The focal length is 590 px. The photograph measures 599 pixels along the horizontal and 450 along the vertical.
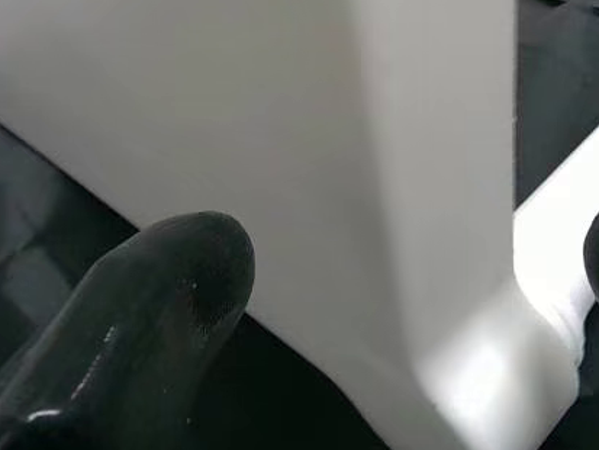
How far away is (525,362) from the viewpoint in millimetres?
135

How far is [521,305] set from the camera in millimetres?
136

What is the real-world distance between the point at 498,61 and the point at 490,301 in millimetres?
57

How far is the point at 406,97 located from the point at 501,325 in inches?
2.68

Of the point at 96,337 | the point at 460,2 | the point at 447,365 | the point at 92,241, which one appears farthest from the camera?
the point at 92,241

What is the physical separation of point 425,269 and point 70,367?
6.8cm

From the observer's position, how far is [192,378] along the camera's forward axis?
0.080m

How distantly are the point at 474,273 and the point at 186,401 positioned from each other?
0.068m

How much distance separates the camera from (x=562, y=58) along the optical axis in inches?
12.02

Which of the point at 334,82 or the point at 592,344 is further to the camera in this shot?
the point at 592,344

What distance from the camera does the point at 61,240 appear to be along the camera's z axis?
0.270 m

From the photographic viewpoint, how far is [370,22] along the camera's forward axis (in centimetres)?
8.0

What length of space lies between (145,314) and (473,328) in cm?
8.4

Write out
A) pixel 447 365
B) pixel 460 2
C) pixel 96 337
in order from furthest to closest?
1. pixel 447 365
2. pixel 460 2
3. pixel 96 337

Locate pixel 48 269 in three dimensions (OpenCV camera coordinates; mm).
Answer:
(-103, 18, 258)

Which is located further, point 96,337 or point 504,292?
point 504,292

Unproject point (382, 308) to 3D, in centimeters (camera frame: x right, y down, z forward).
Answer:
(1.7, 1.7, 12.1)

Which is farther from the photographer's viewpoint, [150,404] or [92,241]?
[92,241]

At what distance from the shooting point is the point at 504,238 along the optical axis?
12.3 centimetres

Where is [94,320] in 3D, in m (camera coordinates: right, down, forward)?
(-0.022, 0.010, 0.066)

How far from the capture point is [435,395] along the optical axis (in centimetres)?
13.0

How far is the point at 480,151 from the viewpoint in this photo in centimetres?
10.5
